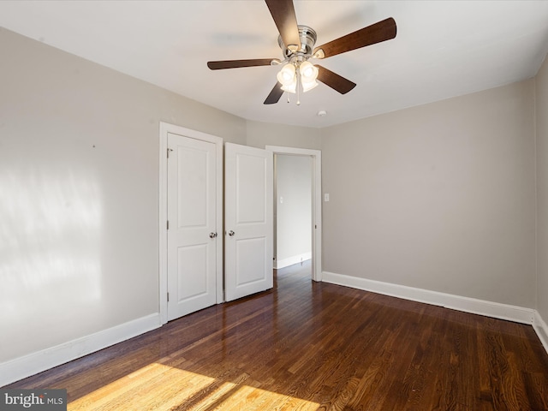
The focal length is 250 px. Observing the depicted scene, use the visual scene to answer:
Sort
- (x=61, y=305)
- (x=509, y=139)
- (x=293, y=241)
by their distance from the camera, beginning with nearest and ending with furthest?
(x=61, y=305) → (x=509, y=139) → (x=293, y=241)

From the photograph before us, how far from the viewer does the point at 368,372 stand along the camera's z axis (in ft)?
6.23

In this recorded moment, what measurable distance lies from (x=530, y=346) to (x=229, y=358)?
8.57 ft

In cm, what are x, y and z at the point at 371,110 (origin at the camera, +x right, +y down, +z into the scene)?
(133, -129, 346)

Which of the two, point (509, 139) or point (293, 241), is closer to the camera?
point (509, 139)

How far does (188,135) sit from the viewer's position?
294 centimetres

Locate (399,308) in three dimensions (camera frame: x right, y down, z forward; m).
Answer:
(1.52, 1.25, 3.08)

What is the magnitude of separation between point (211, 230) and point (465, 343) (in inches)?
112

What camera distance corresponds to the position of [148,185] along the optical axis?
261cm

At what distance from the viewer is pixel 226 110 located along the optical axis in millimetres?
3383

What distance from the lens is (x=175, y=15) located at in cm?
170

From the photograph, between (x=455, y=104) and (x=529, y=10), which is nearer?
(x=529, y=10)

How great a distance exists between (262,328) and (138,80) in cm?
280

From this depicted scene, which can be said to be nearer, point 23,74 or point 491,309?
point 23,74

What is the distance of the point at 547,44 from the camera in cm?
203

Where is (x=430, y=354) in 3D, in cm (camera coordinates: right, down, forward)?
(131, 125, 212)

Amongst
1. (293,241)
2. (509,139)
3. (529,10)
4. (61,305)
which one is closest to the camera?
(529,10)

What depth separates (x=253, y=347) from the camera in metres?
2.25

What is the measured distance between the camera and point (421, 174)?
3258 millimetres

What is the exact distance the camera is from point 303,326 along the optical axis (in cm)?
263

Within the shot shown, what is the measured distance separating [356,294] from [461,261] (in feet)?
4.41

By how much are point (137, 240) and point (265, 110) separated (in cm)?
221

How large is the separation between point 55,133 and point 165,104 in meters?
1.07
